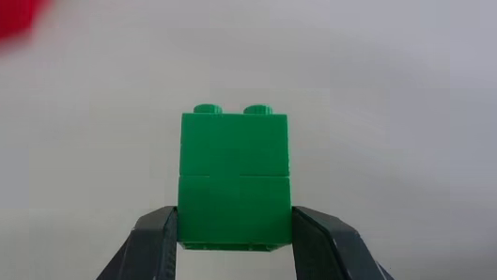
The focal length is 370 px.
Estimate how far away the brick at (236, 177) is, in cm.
9.8
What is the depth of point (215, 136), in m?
0.102
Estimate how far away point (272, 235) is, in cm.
9.5
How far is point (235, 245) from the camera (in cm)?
9.6
